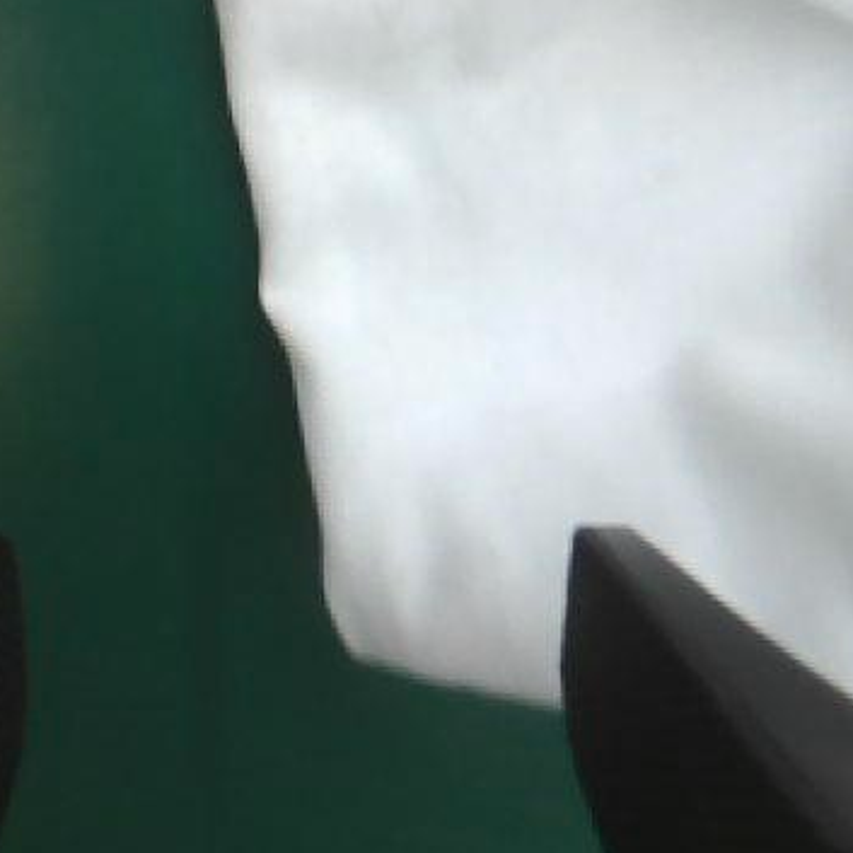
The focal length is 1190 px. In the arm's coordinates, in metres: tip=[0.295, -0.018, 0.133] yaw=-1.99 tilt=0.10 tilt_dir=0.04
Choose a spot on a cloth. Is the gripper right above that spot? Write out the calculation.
Cloth: at (648, 107)
Going straight down, the gripper lands at: (307, 418)
Gap right in the image ≈ 0.046 m
Gap up in the image ≈ 0.044 m
Image right, in the arm's axes = (cos(yaw), sin(yaw)) = (cos(-1.99), sin(-1.99)) = (-0.407, -0.913)
Image up, in the arm's axes = (-sin(yaw), cos(yaw)) = (0.913, -0.407)
Move = gap right × image right + gap up × image up = 0.046 × (-0.407, -0.913) + 0.044 × (0.913, -0.407) = (0.021, -0.060) m
New position = tip + move = (0.295, -0.018) + (0.021, -0.060) = (0.316, -0.078) m
Length of the move = √(0.021² + (-0.060)²) = 0.064 m
Lined up (within 0.02 m)? 0.064 ≥ 0.02, so no
